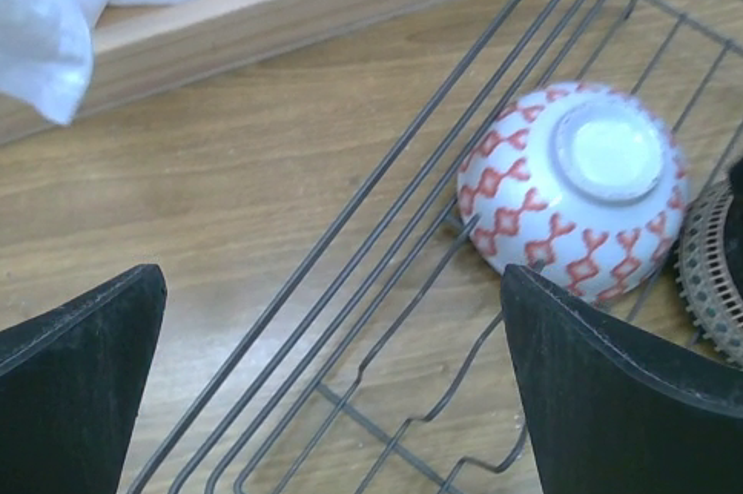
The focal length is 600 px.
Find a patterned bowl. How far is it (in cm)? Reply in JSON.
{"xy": [573, 186], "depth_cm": 26.4}
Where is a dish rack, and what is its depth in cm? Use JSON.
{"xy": [358, 436], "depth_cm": 30.2}
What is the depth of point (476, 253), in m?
0.33
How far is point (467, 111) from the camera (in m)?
0.34
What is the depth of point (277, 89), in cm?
36.8
